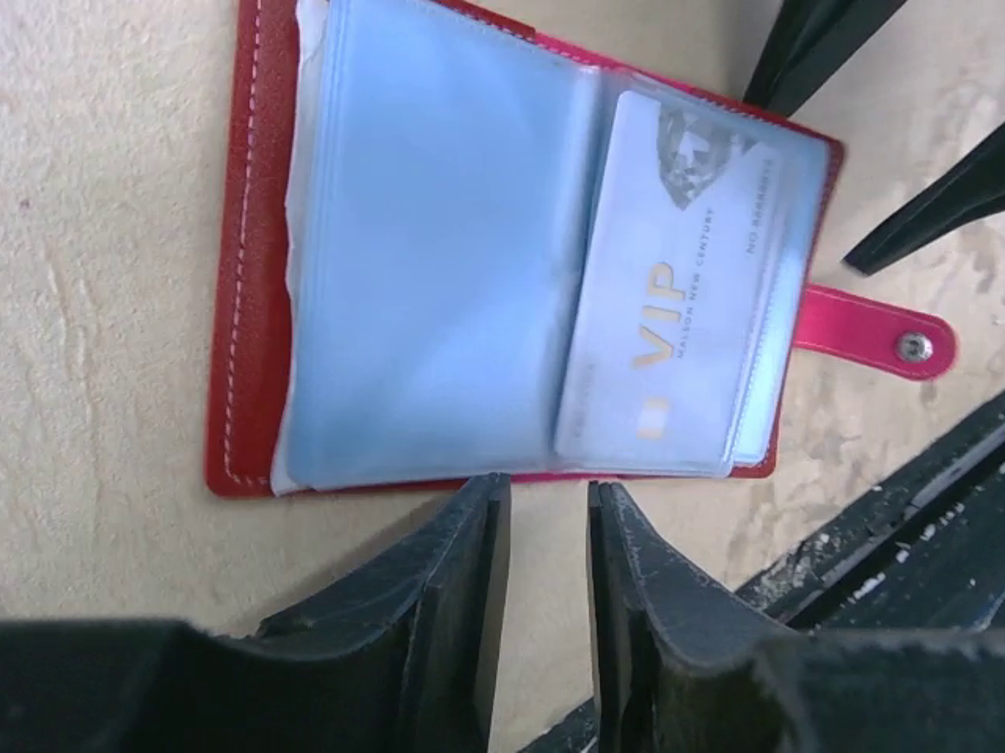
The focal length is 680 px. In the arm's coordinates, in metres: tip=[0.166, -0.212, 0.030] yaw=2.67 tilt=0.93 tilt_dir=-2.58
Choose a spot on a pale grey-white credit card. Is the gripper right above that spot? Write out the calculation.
Pale grey-white credit card: pixel (677, 275)
Spot straight below the gripper: (517, 479)
Error right in the picture ≈ 0.040 m
Error up in the picture ≈ 0.050 m
Picture right, in the arm's axes = (cos(yaw), sin(yaw)) = (cos(2.67), sin(2.67)) = (-0.891, 0.454)
Picture up, in the arm's axes = (-sin(yaw), cos(yaw)) = (-0.454, -0.891)
Move = error right × picture right + error up × picture up = 0.040 × (-0.891, 0.454) + 0.050 × (-0.454, -0.891) = (-0.058, -0.026) m
Goal = tip + move = (0.166, -0.212) + (-0.058, -0.026) = (0.108, -0.238) m
Distance to move = √((-0.058)² + (-0.026)²) = 0.064 m
Lined up (within 0.02 m)? 0.064 ≥ 0.02, so no
